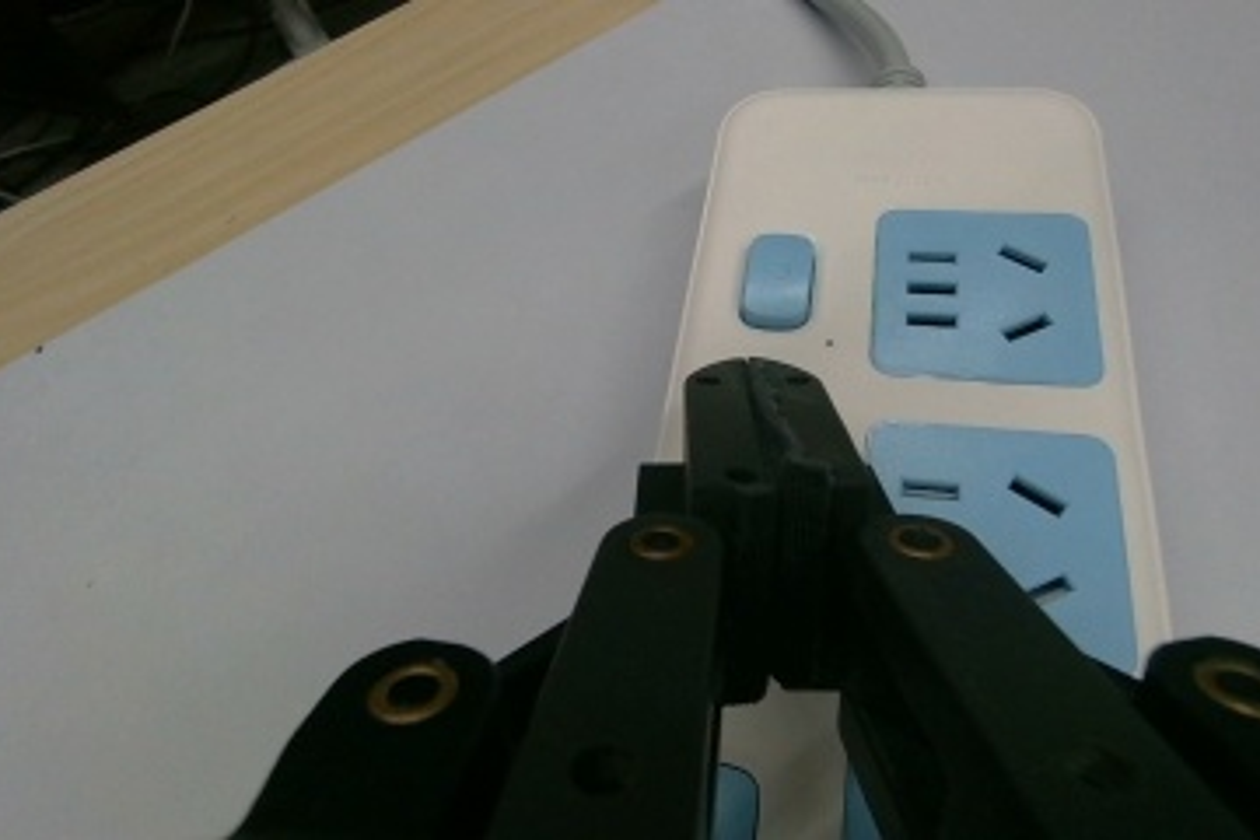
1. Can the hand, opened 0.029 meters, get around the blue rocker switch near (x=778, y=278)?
yes
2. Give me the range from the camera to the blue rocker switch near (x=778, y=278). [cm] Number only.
12.8
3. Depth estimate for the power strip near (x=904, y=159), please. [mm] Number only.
140
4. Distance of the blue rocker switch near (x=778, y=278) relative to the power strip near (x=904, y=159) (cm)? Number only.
3.7
